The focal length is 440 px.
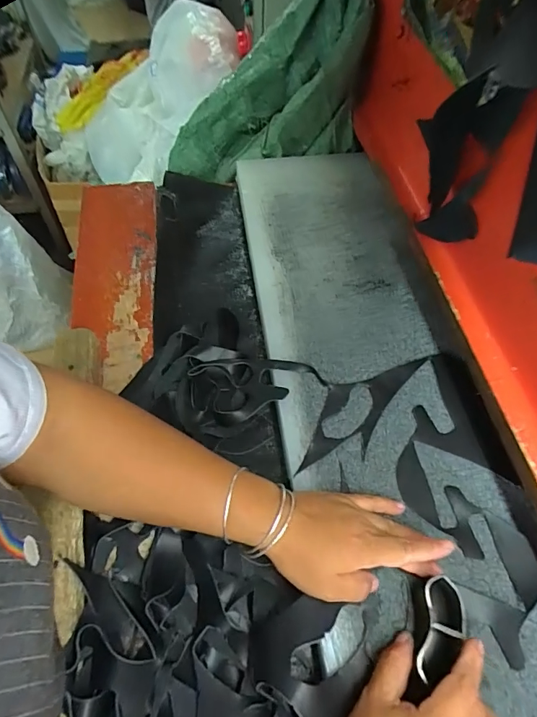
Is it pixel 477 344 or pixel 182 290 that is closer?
pixel 477 344

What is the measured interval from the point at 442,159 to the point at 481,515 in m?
0.349

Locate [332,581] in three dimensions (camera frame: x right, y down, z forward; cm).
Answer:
(5.1, 17.8, 35.7)

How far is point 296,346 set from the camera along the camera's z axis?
51.9cm

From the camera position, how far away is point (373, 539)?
37.0 cm

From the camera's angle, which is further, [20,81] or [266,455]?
[20,81]

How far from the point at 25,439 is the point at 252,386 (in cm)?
24.9

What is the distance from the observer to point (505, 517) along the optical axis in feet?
1.399

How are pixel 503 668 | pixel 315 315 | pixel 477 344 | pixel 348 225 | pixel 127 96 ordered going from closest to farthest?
pixel 503 668 → pixel 477 344 → pixel 315 315 → pixel 348 225 → pixel 127 96

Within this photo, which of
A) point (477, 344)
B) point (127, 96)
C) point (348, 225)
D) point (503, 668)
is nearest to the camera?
point (503, 668)

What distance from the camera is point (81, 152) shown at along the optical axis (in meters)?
1.219

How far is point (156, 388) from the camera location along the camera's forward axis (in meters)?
0.503

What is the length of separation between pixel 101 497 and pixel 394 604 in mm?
268

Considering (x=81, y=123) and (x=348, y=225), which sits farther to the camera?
(x=81, y=123)

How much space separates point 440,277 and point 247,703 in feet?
1.471

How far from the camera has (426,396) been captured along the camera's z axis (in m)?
0.492

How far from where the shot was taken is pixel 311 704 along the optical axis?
343 mm

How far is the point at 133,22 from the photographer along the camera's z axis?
1.783 m

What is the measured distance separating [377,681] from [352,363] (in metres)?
0.295

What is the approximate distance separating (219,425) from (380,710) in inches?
11.07

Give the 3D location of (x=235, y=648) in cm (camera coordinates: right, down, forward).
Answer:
(-2.8, 25.1, 38.9)

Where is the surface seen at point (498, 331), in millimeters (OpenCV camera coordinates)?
(229, -28, 435)

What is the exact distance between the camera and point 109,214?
24.60 inches
